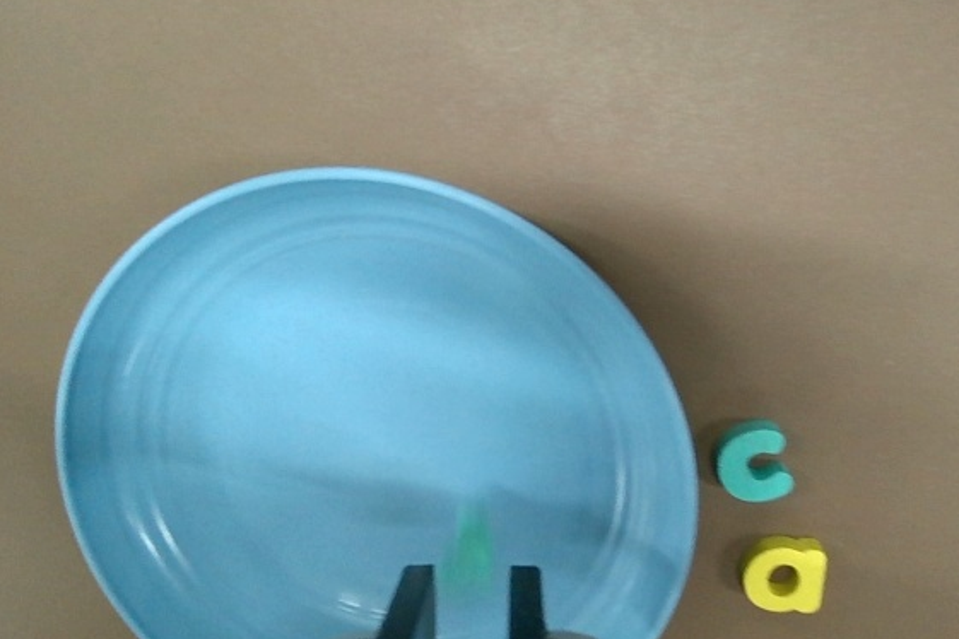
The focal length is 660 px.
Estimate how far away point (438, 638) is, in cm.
23.2
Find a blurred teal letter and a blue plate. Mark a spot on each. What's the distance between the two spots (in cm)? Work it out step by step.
Blurred teal letter: pixel (469, 551), depth: about 22.3 cm
Blue plate: pixel (300, 398), depth: about 21.4 cm
Gap in the image plane: about 7.5 cm
Depth gap = 22.3 - 21.4 = 0.9 cm
Distance = sqrt(gap in the image plane^2 + depth gap^2) = sqrt(7.5^2 + 0.9^2) = 7.6 cm
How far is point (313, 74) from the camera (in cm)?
19.1
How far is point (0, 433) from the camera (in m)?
0.236
